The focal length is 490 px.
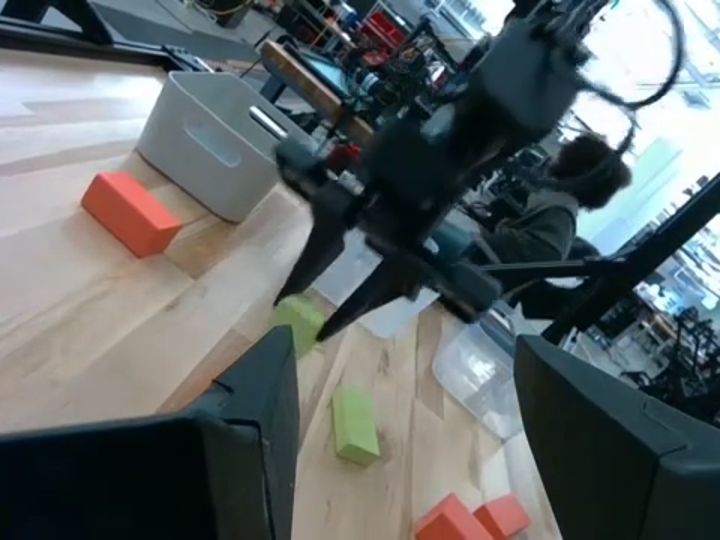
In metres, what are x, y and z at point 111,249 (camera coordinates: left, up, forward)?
(0.176, 0.014, 0.360)

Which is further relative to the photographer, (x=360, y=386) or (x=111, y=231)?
(x=360, y=386)

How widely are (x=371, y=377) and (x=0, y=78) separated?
0.41m

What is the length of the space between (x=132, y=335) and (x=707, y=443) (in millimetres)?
314

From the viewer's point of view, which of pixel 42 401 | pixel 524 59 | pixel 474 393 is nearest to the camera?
pixel 42 401

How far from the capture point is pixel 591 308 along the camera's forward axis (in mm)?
749

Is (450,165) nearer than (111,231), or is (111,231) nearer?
(450,165)

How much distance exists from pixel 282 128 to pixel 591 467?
639 mm

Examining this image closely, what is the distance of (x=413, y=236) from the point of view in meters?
0.32

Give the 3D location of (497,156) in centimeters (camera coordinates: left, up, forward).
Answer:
(-8.5, 7.0, 29.3)

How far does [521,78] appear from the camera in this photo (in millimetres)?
279

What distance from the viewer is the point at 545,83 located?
282 millimetres

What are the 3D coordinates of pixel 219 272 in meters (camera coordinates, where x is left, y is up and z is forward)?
(0.119, -0.002, 0.427)

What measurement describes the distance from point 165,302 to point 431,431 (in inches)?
10.37

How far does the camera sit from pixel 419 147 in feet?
1.02

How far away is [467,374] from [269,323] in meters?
0.24

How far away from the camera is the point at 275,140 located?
653mm

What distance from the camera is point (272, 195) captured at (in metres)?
0.64

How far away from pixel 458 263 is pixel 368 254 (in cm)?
18.1

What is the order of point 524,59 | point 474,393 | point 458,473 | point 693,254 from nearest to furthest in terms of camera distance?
1. point 524,59
2. point 458,473
3. point 474,393
4. point 693,254

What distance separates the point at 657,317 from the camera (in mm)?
3399

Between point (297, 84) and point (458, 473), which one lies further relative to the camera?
point (297, 84)

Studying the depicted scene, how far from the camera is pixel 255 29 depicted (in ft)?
14.29
